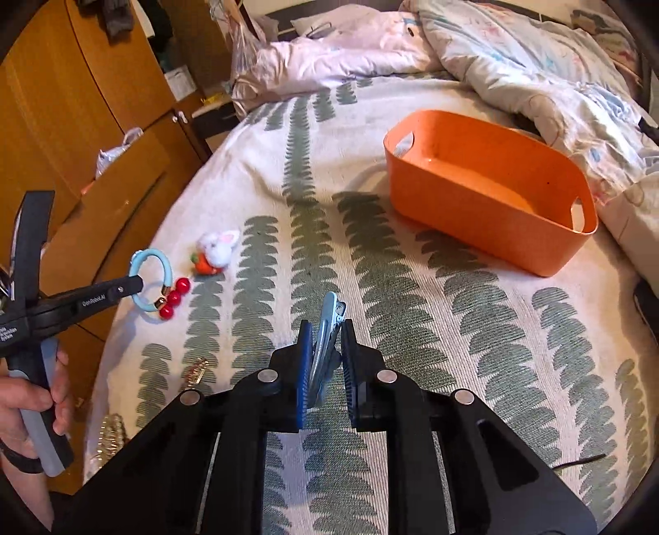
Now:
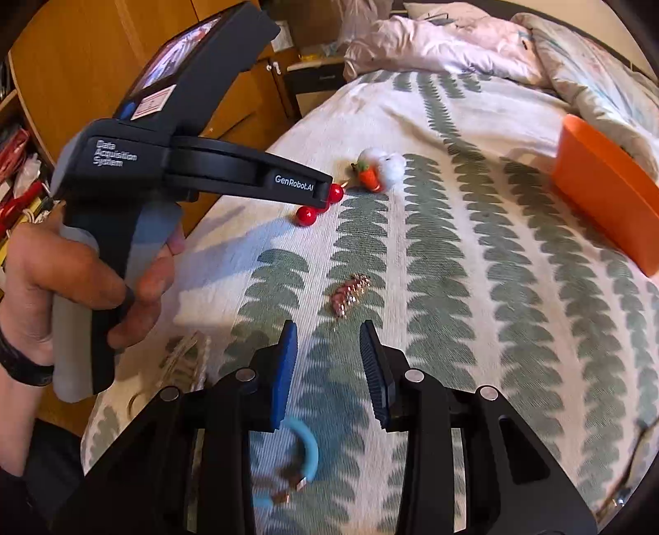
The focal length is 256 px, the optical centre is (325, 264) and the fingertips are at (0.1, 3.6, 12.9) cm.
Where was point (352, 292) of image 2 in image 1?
[197, 373]
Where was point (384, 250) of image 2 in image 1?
[218, 332]
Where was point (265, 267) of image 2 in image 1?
[147, 359]
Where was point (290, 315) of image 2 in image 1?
[163, 395]
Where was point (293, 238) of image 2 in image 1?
[161, 332]
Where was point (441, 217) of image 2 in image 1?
[264, 288]
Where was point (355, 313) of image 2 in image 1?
[199, 390]
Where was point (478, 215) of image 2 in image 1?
[301, 275]
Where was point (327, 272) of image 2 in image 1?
[182, 358]
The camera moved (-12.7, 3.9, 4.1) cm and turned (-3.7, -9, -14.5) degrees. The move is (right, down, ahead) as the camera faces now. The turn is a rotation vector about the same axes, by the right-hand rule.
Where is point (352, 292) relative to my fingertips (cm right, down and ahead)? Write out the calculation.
In image 1: (197, 373)
Lens distortion: too large to triangulate
Depth ~ 18.4 cm
Right of the camera = (x - centre x) * depth / focal length = (352 - 325) * 18.4 / 256 = 1.9 cm
Down from the camera = (y - centre y) * depth / focal length = (292 - 264) * 18.4 / 256 = 2.0 cm
Offset = (right, down, depth) - fingertips = (1.9, 2.0, 18.4) - (0.1, 3.6, 12.9) = (1.8, -1.6, 5.5) cm
If I closed now, would that point be between the fingertips? no
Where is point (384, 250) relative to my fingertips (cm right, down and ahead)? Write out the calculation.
In image 1: (218, 332)
Lens distortion: too large to triangulate
Depth ~ 20.3 cm
Right of the camera = (x - centre x) * depth / focal length = (384 - 325) * 20.3 / 256 = 4.7 cm
Down from the camera = (y - centre y) * depth / focal length = (250 - 264) * 20.3 / 256 = -1.1 cm
Offset = (right, down, depth) - fingertips = (4.7, -1.1, 20.3) - (0.1, 3.6, 12.9) = (4.6, -4.7, 7.4) cm
If I closed now, would that point be between the fingertips? no
